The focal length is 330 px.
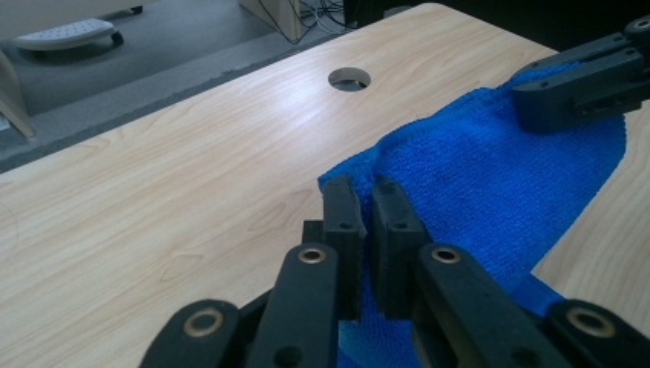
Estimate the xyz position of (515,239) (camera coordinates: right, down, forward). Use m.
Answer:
(0.066, 0.019, 0.115)

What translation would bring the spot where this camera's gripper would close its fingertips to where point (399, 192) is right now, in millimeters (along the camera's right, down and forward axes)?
(11, -5, -22)

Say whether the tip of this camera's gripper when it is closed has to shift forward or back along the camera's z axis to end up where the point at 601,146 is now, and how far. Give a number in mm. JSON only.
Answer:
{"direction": "forward", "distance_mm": 28}

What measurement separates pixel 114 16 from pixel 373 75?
197.5 centimetres

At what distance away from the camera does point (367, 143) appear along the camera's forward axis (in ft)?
1.04

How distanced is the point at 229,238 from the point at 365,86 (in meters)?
0.23

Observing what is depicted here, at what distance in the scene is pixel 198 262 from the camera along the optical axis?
240 mm

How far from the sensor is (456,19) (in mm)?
485

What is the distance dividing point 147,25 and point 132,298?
1897mm

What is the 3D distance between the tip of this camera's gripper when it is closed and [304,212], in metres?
0.16

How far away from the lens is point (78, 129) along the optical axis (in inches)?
47.27

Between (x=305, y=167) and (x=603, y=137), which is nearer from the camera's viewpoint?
(x=603, y=137)

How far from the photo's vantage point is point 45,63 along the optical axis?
147.4 centimetres

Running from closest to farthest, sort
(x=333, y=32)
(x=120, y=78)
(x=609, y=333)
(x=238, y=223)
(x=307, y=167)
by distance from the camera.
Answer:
(x=609, y=333) → (x=238, y=223) → (x=307, y=167) → (x=120, y=78) → (x=333, y=32)

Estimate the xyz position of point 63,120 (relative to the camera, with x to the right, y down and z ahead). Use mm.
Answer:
(-980, -239, 1234)

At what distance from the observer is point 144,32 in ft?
5.40

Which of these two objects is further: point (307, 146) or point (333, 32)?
point (333, 32)

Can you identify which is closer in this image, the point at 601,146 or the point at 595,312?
the point at 595,312

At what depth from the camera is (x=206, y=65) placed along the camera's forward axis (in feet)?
4.80

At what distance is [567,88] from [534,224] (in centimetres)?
5.4

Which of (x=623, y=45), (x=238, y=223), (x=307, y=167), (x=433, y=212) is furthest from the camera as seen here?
(x=307, y=167)

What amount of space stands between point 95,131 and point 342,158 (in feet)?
4.06

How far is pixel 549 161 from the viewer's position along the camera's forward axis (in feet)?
0.45

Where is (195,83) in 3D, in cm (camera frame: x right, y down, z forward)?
(-53.9, -41.7, 137.4)

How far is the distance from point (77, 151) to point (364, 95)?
0.953 feet

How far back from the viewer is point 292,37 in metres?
1.60

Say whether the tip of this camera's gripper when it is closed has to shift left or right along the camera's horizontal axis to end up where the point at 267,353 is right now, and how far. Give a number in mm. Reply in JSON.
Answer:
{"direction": "left", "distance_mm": 18}
